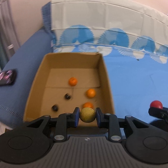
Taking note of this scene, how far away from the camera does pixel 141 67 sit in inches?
22.87

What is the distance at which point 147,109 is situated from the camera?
1.274 feet

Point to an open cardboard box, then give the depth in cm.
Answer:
(106, 77), 36.3 cm

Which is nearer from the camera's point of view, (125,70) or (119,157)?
(119,157)

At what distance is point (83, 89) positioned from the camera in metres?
0.439

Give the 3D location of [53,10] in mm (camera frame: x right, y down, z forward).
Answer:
(-231, -540, 527)

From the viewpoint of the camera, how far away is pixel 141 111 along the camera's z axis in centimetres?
38.4

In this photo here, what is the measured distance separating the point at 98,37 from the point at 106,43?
0.086 m

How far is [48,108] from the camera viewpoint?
37.5 cm

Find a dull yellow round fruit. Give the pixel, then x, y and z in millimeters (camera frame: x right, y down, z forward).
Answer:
(87, 114), at (5, 42, 125)

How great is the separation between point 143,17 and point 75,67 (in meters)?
0.696

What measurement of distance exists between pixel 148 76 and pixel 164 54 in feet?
1.740

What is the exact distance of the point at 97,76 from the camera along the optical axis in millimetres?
488

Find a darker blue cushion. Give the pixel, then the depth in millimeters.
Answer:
(17,72), 331 millimeters

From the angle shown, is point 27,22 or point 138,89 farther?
point 27,22

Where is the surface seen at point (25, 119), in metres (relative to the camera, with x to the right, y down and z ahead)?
(-0.182, 0.107, 0.240)

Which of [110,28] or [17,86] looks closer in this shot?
[17,86]

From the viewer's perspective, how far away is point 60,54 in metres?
0.453

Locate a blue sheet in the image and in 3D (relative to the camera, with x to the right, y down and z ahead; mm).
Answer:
[148, 82], at (400, -11, 497)

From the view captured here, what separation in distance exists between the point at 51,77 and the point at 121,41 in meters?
0.605

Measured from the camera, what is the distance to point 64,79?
0.473m
